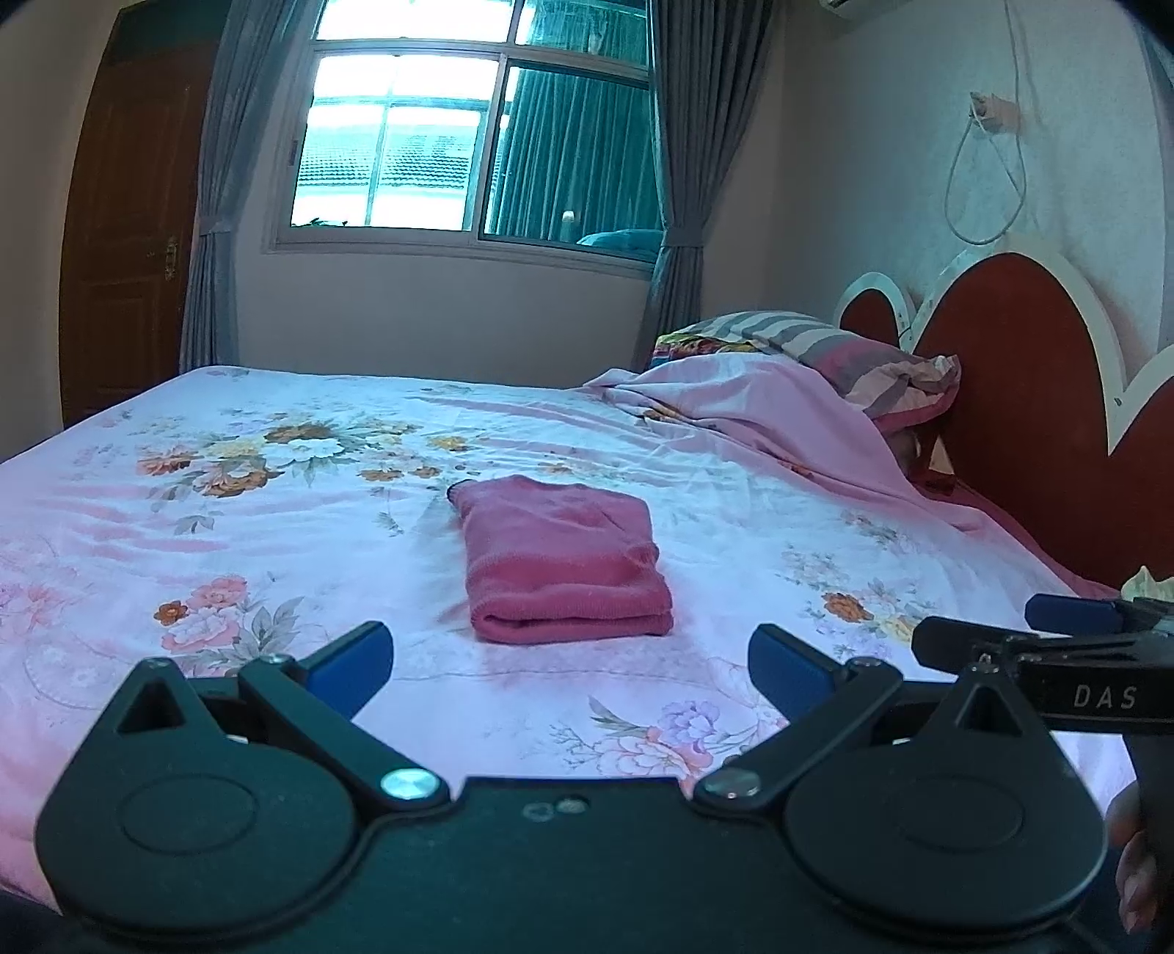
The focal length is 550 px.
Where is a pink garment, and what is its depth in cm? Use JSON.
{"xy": [565, 561], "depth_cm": 46.9}
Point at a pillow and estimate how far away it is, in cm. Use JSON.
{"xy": [822, 345], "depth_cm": 109.8}
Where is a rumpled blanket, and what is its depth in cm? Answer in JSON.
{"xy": [741, 411], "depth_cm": 102.4}
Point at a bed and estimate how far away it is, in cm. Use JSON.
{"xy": [220, 528], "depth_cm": 50.5}
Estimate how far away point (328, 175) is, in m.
1.831
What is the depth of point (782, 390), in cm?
101.9
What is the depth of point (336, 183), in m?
1.852
